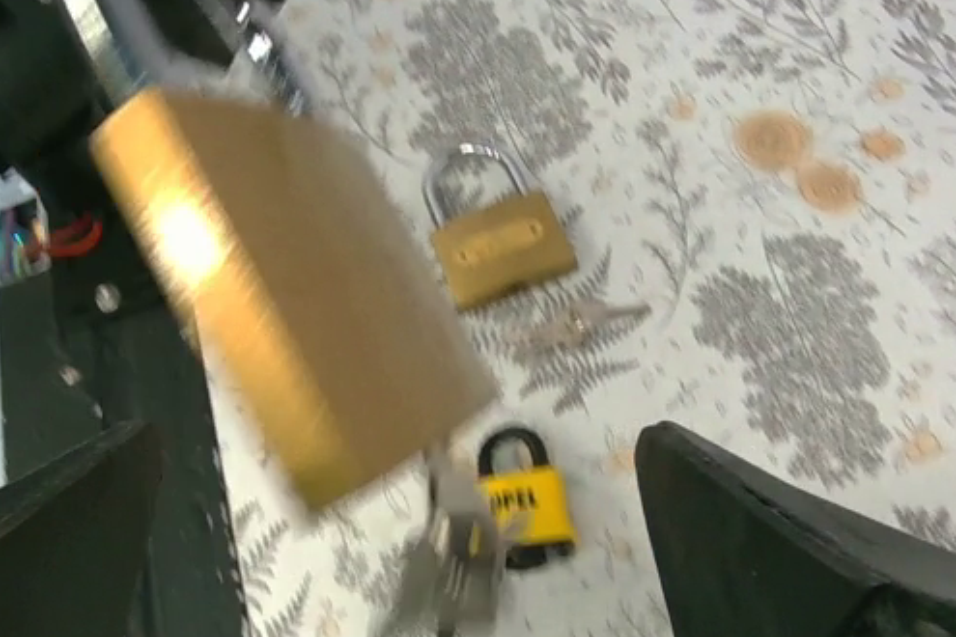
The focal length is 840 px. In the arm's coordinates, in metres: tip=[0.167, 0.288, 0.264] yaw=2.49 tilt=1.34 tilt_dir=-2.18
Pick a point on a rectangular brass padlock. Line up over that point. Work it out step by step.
Rectangular brass padlock: at (501, 248)
Where the gripper would land: (399, 438)
Gap right in the picture ≈ 0.006 m
Gap up in the picture ≈ 0.186 m
Picture right, in the arm's axes = (cos(yaw), sin(yaw)) = (cos(2.49), sin(2.49)) = (-0.795, 0.606)
Picture up, in the arm's axes = (-sin(yaw), cos(yaw)) = (-0.606, -0.795)
Move = gap right × picture right + gap up × picture up = 0.006 × (-0.795, 0.606) + 0.186 × (-0.606, -0.795) = (-0.117, -0.144) m
Goal = tip + move = (0.167, 0.288) + (-0.117, -0.144) = (0.050, 0.144) m
Length of the move = √((-0.117)² + (-0.144)²) = 0.186 m
Lined up to begin with (within 0.02 m)? 0.186 ≥ 0.02, so no
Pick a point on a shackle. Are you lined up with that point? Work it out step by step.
Shackle: at (460, 151)
Where the gripper would land: (399, 438)
Gap right in the picture ≈ -0.014 m (as if seen from straight overhead; perspective puts the point's pixel right of the landing spot)
Gap up in the picture ≈ 0.264 m
Picture right, in the arm's axes = (cos(yaw), sin(yaw)) = (cos(2.49), sin(2.49)) = (-0.795, 0.606)
Picture up, in the arm's axes = (-sin(yaw), cos(yaw)) = (-0.606, -0.795)
Move = gap right × picture right + gap up × picture up = -0.014 × (-0.795, 0.606) + 0.264 × (-0.606, -0.795) = (-0.149, -0.218) m
Goal = tip + move = (0.167, 0.288) + (-0.149, -0.218) = (0.018, 0.070) m
Length of the move = √((-0.149)² + (-0.218)²) = 0.264 m
Lined up (within 0.02 m)? 0.264 ≥ 0.02, so no
